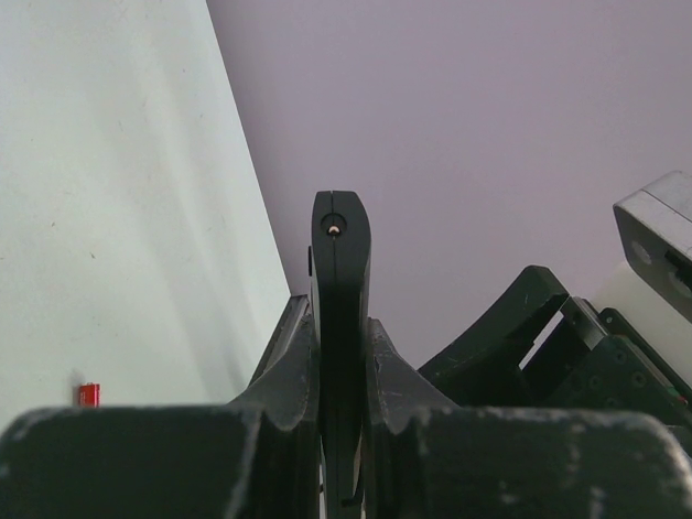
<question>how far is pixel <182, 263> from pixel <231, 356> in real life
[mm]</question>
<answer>123</answer>
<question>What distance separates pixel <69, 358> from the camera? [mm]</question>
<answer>250</answer>
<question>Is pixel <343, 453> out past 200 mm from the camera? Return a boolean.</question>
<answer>false</answer>
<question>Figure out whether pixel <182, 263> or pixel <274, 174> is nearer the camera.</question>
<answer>pixel <182, 263></answer>
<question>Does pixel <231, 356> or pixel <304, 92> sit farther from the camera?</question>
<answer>pixel <304, 92></answer>
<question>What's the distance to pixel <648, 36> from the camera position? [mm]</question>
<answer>567</answer>
